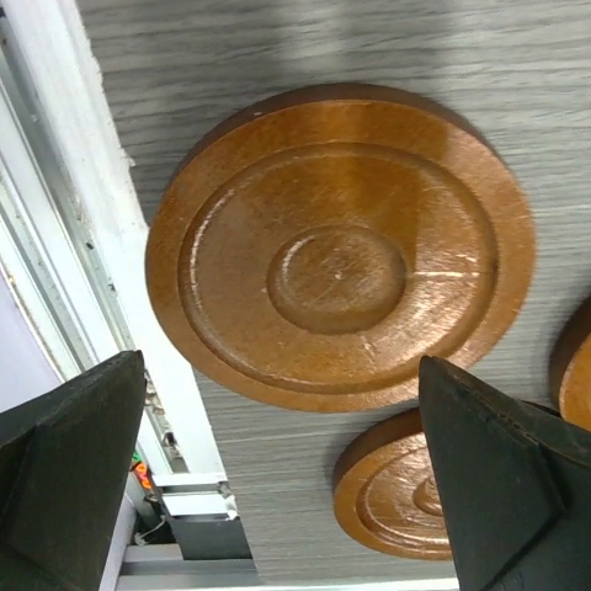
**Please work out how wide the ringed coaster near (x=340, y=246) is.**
10.4 cm

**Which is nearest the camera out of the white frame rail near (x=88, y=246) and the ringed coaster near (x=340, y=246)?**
The ringed coaster

